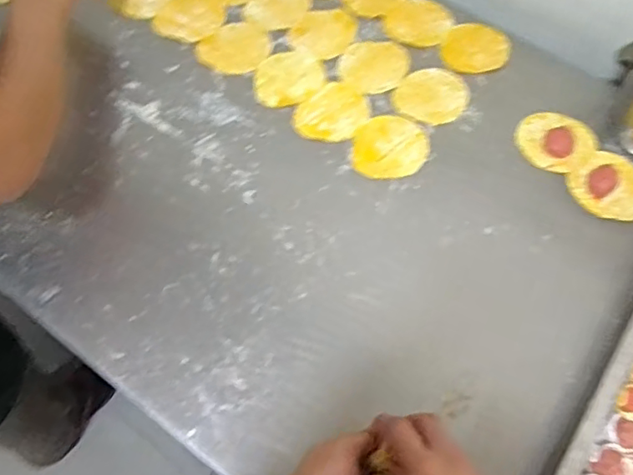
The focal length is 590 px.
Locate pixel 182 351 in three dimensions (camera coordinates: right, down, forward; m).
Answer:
(-0.121, 0.101, 0.546)

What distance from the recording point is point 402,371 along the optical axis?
1.742 ft

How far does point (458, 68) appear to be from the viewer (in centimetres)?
68.5

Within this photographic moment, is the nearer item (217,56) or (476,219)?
(476,219)

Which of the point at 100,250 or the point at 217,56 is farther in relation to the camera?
the point at 217,56

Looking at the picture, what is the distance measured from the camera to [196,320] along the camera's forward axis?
1.826 ft

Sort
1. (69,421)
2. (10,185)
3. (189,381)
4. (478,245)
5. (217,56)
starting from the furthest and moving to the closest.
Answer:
(69,421) → (217,56) → (478,245) → (189,381) → (10,185)

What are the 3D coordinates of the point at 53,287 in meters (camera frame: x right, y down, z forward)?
(-0.245, 0.045, 0.566)

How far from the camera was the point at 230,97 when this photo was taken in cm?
65.8

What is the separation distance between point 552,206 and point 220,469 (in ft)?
1.348

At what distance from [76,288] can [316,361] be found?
236 millimetres

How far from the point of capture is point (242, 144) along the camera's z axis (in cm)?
63.3

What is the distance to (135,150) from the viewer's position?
0.628 m

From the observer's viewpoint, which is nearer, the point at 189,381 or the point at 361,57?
the point at 189,381

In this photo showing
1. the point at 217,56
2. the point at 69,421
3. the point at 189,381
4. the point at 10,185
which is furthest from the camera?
the point at 69,421

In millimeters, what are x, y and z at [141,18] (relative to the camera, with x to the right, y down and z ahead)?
(-210, -263, 694)

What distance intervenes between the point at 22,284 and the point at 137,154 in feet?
0.548

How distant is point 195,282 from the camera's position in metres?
0.570

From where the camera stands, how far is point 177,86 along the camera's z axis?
0.661 metres

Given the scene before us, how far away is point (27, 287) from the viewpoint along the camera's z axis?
0.565m

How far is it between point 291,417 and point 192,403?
0.282 feet

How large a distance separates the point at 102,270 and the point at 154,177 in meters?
0.110

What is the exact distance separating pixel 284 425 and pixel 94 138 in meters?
0.357
